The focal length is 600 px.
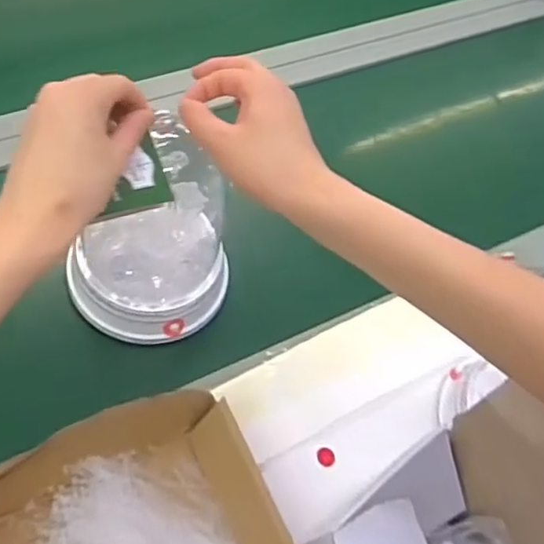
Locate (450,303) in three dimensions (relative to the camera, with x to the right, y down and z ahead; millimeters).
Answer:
(92, 11, 363)

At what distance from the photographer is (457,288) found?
13.95 inches

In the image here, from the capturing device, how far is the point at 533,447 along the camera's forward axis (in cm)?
43.8

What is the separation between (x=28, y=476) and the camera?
449 mm

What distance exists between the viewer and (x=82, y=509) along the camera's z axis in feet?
1.479

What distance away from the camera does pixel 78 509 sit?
0.451 metres

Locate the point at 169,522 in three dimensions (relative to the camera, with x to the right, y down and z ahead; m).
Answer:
(-0.077, 0.167, 0.464)

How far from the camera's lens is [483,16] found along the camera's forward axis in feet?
3.533

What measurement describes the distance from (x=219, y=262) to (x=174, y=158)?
0.111 metres

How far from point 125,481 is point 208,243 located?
8.13 inches

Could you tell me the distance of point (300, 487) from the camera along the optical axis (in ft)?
1.726

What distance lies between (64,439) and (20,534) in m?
0.064

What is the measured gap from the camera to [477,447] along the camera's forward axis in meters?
0.460

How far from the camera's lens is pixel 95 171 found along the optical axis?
347mm

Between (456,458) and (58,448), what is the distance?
0.899 feet

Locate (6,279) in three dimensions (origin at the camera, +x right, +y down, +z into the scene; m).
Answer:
(-0.140, 0.004, 0.304)
